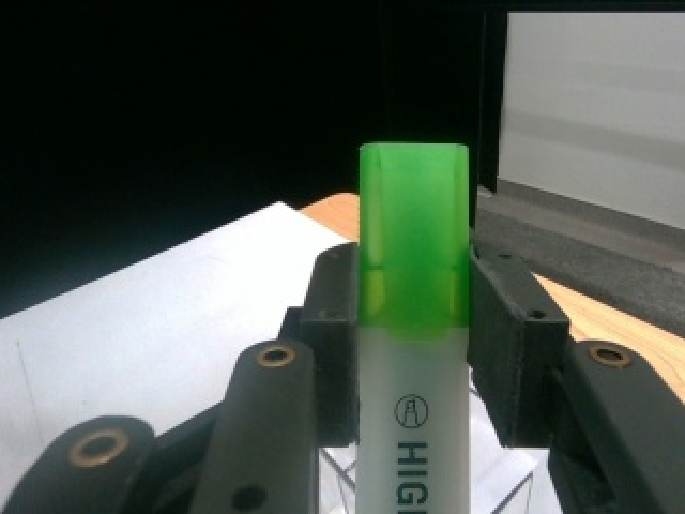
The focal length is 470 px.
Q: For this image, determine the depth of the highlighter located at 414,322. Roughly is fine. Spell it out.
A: ninety-two millimetres
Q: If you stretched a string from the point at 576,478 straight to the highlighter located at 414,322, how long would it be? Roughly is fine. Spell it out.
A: thirty-nine millimetres
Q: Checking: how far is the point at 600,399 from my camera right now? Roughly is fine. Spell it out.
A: fifty-eight millimetres
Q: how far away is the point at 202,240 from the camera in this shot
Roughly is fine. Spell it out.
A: five hundred twenty-eight millimetres
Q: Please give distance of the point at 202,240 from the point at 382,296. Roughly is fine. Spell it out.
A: four hundred sixty-five millimetres
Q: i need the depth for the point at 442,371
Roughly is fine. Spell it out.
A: ninety-one millimetres
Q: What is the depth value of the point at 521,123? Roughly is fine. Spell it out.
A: one thousand eight hundred forty-three millimetres
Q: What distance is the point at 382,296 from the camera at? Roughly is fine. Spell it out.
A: ninety-three millimetres
